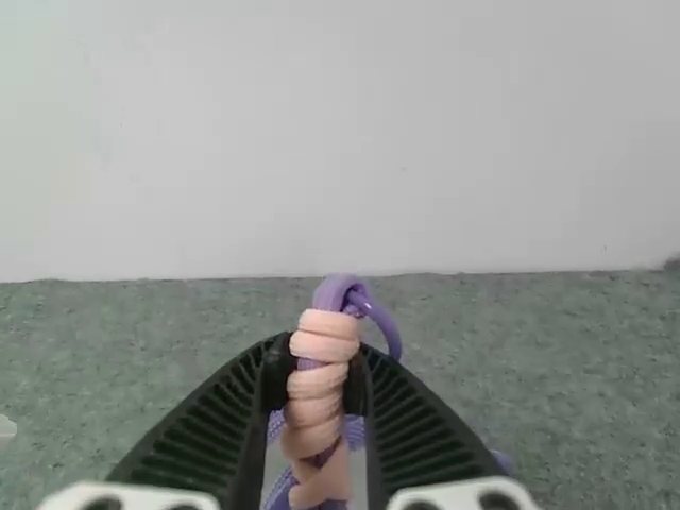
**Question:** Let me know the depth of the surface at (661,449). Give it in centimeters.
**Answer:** Around 35.7 centimeters.

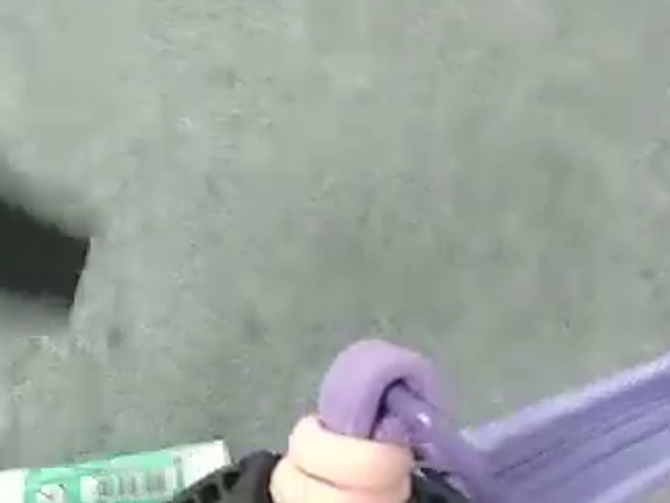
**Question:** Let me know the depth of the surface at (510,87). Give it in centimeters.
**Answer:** Around 37.7 centimeters.

